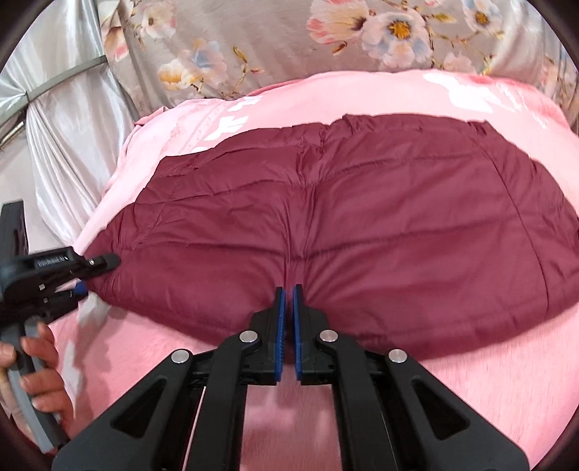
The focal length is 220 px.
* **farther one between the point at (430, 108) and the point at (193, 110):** The point at (193, 110)
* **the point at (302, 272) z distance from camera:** 13.8 cm
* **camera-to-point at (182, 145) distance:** 47.5 cm
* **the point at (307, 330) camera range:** 8.5 cm
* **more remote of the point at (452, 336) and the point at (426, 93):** The point at (426, 93)
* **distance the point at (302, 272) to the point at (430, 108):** 40.4 cm
